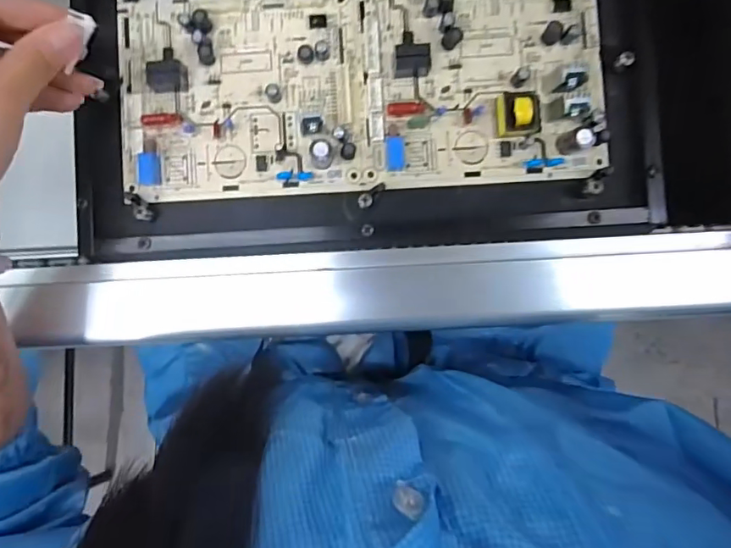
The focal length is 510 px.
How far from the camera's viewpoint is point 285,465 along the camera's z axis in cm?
22.0

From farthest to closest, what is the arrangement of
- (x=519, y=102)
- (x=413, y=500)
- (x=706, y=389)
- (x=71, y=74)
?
(x=706, y=389)
(x=519, y=102)
(x=71, y=74)
(x=413, y=500)

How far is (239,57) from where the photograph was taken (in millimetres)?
295

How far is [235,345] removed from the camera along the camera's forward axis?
0.501m

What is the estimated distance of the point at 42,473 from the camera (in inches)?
10.36

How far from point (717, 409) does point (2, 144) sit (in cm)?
127.4

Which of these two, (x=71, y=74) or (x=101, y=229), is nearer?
(x=71, y=74)

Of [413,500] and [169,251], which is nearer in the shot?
[413,500]

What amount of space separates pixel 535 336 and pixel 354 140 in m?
0.285

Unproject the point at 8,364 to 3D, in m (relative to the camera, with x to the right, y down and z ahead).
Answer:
(-0.184, 0.046, 0.250)

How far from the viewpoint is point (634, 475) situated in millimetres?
238

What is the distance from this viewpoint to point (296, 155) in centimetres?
30.0

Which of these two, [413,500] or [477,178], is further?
[477,178]

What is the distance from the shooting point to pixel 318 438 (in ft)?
0.783

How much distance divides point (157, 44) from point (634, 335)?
1067 mm

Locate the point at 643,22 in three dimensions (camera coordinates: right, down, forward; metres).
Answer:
(0.162, -0.148, 0.302)

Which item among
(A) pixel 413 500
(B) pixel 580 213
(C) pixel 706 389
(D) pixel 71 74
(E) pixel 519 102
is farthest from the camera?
(C) pixel 706 389

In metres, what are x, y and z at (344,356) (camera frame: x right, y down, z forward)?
(-0.020, 0.069, 0.442)

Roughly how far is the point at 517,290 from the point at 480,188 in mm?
316

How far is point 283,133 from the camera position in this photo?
0.298m

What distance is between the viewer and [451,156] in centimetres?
30.5

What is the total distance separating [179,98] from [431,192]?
16.3cm

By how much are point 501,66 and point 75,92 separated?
0.242 m
